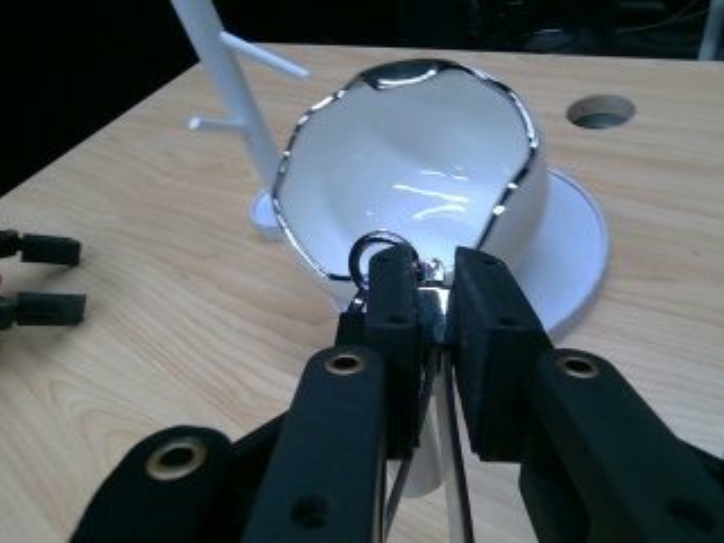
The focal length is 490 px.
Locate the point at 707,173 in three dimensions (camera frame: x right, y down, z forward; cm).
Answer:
(21.7, -6.2, 29.4)

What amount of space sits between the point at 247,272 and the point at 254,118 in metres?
0.106

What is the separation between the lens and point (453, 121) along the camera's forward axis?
27.6 centimetres

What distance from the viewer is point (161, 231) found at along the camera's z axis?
424 millimetres

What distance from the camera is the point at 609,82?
0.389 meters

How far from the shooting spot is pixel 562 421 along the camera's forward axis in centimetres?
6.3

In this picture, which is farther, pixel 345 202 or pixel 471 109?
pixel 345 202

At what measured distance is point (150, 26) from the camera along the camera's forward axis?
826 millimetres

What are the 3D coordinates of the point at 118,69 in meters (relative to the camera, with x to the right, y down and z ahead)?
(-0.395, -0.330, 0.822)

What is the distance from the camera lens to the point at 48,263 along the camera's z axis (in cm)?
41.3

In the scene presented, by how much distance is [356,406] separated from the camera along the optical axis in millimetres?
65

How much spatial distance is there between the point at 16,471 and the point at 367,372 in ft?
1.025

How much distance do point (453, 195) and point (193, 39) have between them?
17.5 cm

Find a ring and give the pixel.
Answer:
[381,250]

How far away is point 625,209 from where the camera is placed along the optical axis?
29.3 cm

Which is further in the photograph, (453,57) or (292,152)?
(453,57)

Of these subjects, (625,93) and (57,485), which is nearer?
(57,485)

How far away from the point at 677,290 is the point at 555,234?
2.73 inches
